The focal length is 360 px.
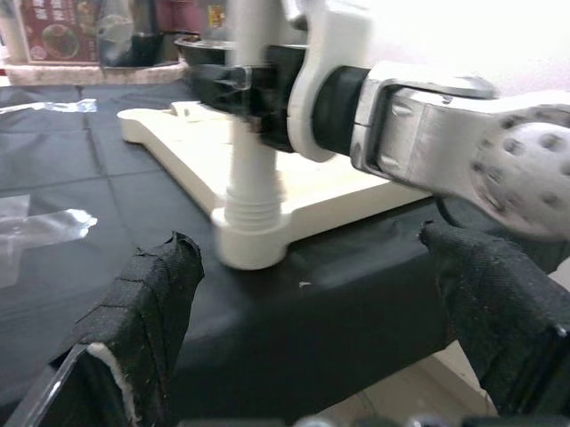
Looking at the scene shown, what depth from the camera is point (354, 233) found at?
343mm

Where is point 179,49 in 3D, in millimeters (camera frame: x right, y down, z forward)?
(-313, -477, 1039)

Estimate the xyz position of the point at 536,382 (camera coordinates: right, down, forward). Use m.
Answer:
(0.044, 0.030, 0.063)

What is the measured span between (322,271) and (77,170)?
12.68 inches

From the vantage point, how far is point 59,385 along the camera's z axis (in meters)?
0.054

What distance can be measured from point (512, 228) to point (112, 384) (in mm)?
146

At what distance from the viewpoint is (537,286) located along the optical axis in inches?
2.66

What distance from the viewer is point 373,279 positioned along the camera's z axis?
290mm

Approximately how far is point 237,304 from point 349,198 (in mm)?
145

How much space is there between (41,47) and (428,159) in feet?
4.134

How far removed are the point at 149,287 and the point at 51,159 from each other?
46.6cm

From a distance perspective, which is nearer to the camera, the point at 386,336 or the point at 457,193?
the point at 457,193

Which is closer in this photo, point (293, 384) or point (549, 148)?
point (549, 148)

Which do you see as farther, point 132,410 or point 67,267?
point 67,267

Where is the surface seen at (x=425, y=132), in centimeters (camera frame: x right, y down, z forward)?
(6.1, -3.6, 15.8)

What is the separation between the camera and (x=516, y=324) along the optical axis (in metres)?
0.067

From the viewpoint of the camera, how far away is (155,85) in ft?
2.818

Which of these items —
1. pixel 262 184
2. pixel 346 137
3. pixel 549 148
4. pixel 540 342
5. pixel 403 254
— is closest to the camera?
pixel 540 342

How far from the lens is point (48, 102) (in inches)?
26.65

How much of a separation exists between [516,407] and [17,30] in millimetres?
1352

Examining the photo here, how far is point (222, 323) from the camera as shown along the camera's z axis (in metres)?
0.237

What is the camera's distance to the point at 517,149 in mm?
135

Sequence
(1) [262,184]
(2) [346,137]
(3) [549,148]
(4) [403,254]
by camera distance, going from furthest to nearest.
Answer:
(4) [403,254], (1) [262,184], (2) [346,137], (3) [549,148]
